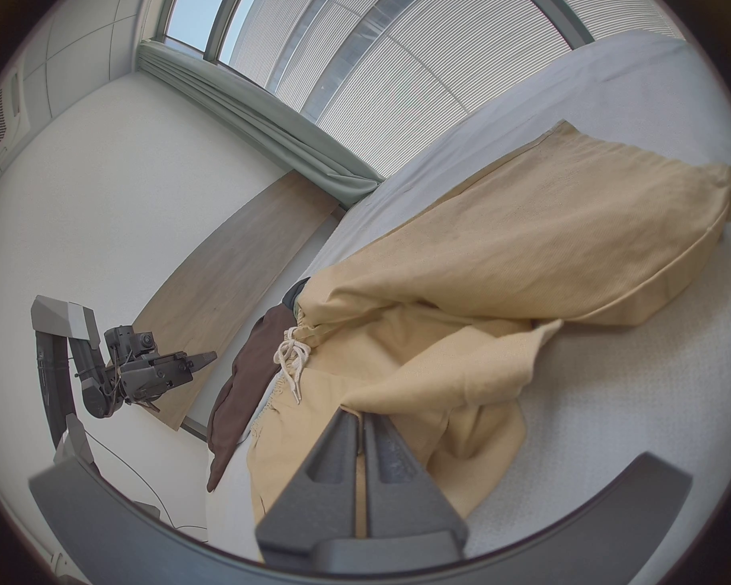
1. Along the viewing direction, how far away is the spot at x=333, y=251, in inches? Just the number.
26.2
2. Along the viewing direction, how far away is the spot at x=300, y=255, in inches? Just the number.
41.4
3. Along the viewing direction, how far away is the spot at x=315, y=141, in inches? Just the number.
38.9
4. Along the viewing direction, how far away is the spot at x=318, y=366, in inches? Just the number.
9.2
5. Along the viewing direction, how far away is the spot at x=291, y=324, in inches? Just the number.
15.8
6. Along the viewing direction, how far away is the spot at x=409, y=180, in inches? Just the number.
21.9
